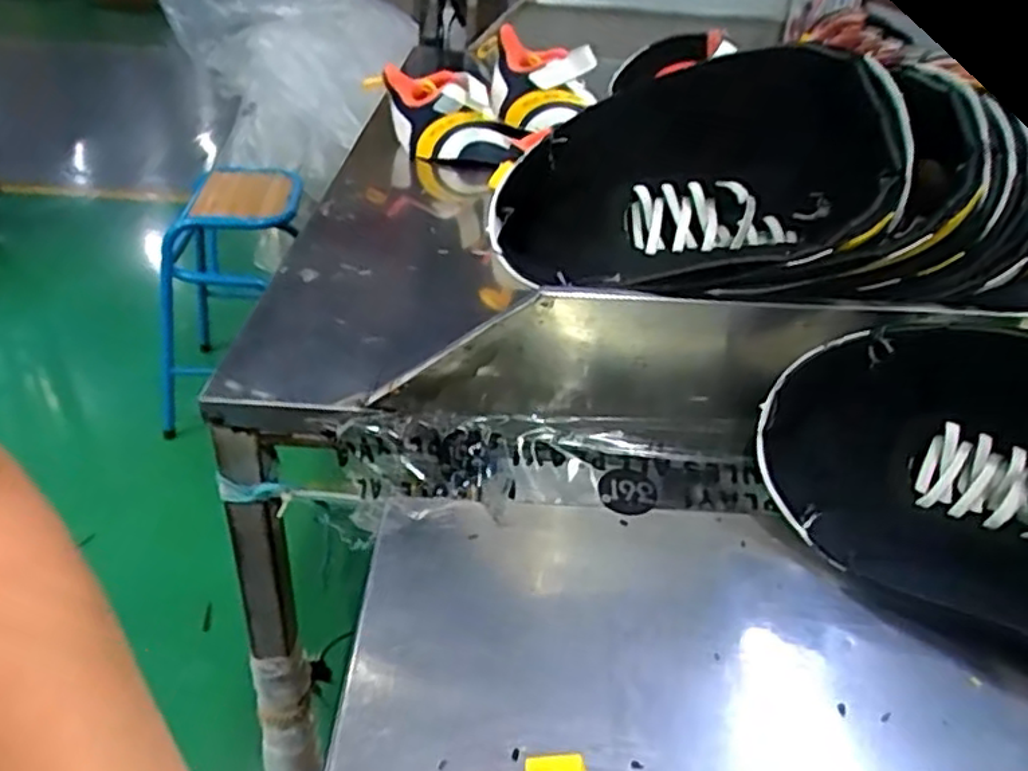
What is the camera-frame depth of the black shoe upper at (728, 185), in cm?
44.0
